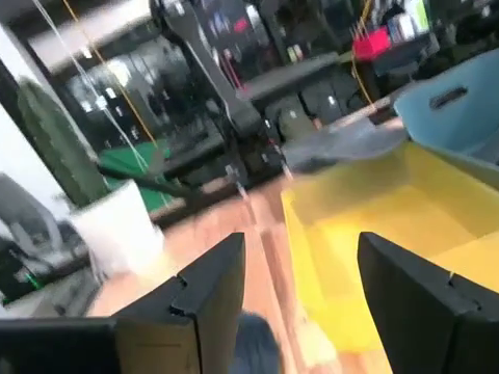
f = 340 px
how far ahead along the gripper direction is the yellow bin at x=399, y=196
Approx. 33.8 cm.
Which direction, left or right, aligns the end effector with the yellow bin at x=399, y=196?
That's right.
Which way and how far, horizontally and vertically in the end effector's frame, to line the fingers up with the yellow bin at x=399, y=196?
It's 16.3 cm to the right and 12.1 cm down in the gripper's frame.
